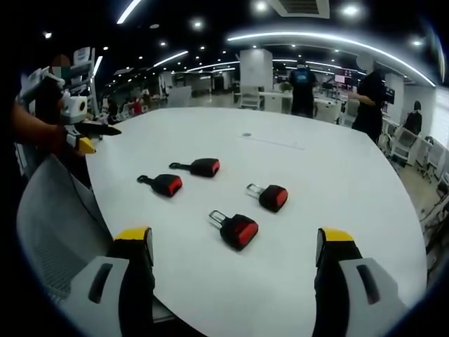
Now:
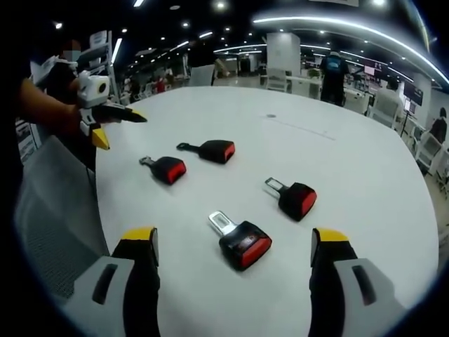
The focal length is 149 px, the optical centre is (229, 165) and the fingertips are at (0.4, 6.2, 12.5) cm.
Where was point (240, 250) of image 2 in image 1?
[237, 233]
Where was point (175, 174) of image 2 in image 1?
[174, 188]
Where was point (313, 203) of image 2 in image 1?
[286, 199]
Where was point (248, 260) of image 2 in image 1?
[243, 240]
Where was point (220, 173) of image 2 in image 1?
[210, 185]
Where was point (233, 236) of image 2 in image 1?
[230, 225]
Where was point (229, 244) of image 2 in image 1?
[228, 231]
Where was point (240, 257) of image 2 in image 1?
[238, 238]
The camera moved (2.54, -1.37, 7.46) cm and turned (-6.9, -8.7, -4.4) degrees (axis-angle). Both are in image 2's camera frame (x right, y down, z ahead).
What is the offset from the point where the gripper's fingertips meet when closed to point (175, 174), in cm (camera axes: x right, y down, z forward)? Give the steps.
In image 1: (174, 188)
Lens distortion: small
Corrected for the turn = (174, 188) rotated by (6.9, 8.7, 4.4) degrees = (198, 166)
Disparity in x = 198 - 175 = 23 px
Pixels from centre = 198 - 229 = -31 px
Depth = (focal length * move right - pixels from centre * move ahead) / disparity = (149 * 2.54 - (-31) * 7.46) / 23 = (378.46 - (-231.26)) / 23 = 609.72 / 23 = 26.5 cm
Right of the camera ≈ -10.1 cm
Down from the camera ≈ 1.8 cm
From the fingertips = (right, down, depth) - fingertips = (-10.1, 1.8, 26.5) - (0.4, 6.2, 12.5) = (-10.5, -4.4, 14.0) cm
If I closed now, would that point be between the fingertips? no
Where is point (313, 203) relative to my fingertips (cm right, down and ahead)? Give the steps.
In image 1: (286, 199)
Lens distortion: too large to triangulate
Depth ≈ 20.1 cm
Right of the camera ≈ 13.4 cm
Down from the camera ≈ 6.1 cm
From the fingertips = (right, down, depth) - fingertips = (13.4, 6.1, 20.1) - (0.4, 6.2, 12.5) = (13.0, -0.1, 7.6) cm
If I closed now, would that point be between the fingertips? no
